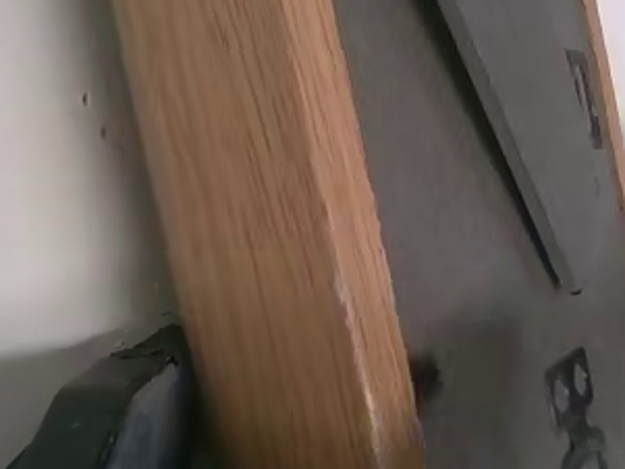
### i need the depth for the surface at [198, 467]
0.096 m.

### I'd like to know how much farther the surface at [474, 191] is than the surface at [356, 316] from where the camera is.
0.039 m.

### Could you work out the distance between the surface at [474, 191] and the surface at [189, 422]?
0.055 m.

